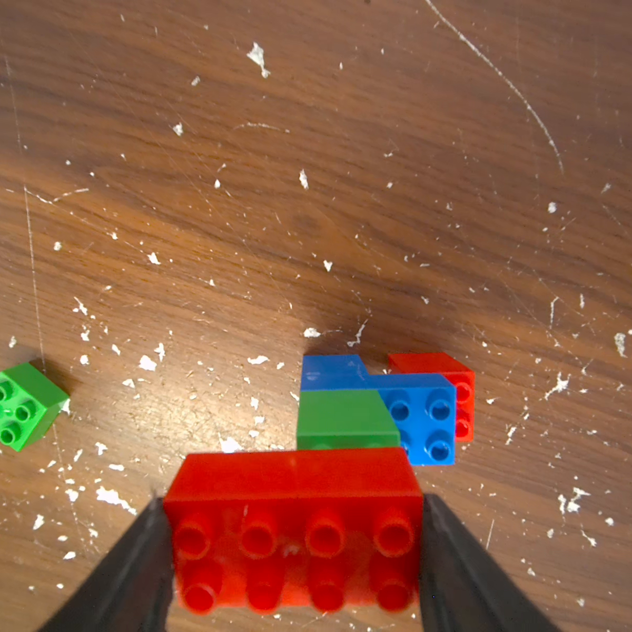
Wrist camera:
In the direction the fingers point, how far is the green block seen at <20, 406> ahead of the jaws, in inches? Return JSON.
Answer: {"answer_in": 3.4}
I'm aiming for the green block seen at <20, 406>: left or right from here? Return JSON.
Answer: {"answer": "left"}
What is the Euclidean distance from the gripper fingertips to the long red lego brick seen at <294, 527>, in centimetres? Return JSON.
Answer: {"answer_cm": 1.3}
